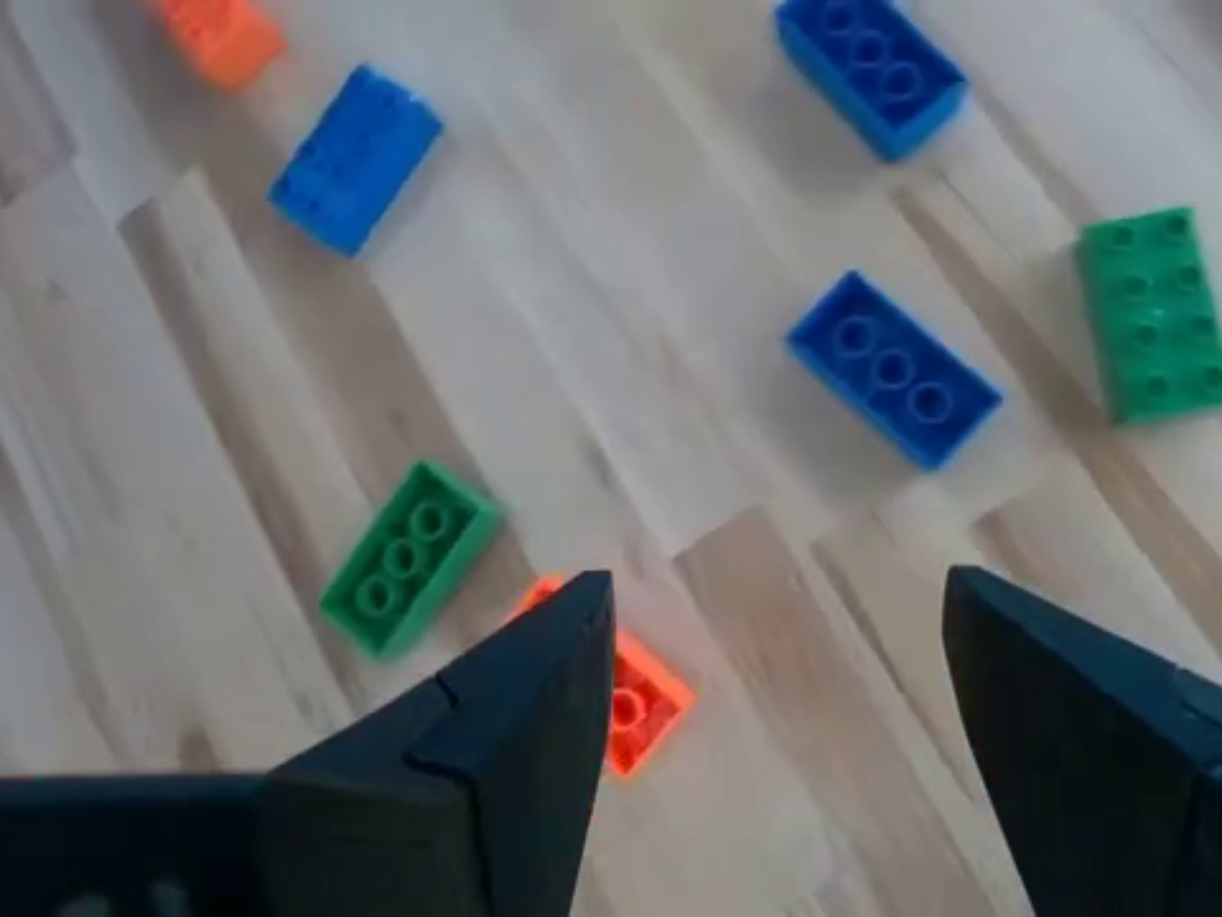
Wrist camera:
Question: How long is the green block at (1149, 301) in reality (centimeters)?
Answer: 6.1 cm.

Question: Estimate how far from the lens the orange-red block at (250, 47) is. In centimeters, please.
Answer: 33.5 cm.

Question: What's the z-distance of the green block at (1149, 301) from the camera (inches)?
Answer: 10.0 in.

